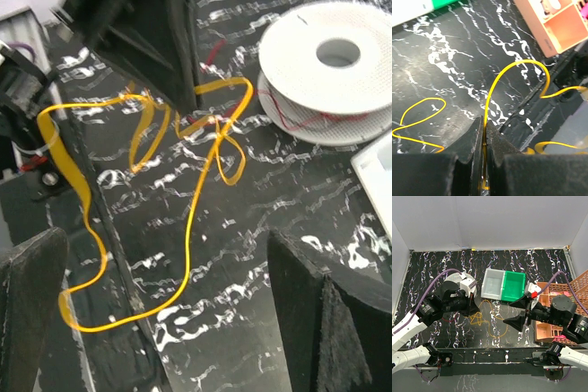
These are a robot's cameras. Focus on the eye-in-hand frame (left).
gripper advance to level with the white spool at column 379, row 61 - 34.4 centimetres
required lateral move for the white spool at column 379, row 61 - right
